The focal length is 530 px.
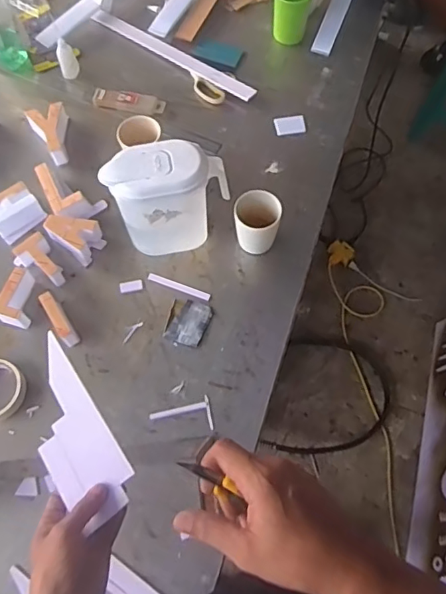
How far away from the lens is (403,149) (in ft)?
6.38

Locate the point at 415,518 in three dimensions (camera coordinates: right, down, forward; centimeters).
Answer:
(50.1, 57.6, 139.6)

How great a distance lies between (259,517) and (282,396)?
117.5cm

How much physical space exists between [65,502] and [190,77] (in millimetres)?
833

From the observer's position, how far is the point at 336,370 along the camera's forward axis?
1577mm

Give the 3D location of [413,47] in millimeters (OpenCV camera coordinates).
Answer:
(761, -995, 2085)

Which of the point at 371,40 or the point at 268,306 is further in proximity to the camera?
the point at 371,40

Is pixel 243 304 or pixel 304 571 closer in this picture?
pixel 304 571

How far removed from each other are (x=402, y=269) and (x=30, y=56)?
1.22 meters

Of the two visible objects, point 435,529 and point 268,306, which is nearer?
point 268,306

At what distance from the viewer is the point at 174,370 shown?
81.2 cm

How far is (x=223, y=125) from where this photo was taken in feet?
3.33

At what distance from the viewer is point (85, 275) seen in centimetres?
88.5

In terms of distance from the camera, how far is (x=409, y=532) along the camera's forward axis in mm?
1396

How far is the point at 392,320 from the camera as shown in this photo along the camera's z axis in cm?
162.5

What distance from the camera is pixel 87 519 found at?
51.8cm

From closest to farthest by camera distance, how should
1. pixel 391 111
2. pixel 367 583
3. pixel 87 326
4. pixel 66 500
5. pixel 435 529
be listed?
pixel 367 583 < pixel 66 500 < pixel 87 326 < pixel 435 529 < pixel 391 111

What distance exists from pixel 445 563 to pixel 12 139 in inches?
51.81

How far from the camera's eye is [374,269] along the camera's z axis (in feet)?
5.54

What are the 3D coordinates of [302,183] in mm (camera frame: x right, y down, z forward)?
(143, -204, 946)

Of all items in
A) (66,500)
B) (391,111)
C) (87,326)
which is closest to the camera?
(66,500)

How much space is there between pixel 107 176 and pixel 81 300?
227 millimetres

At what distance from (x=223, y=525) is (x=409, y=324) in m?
1.35
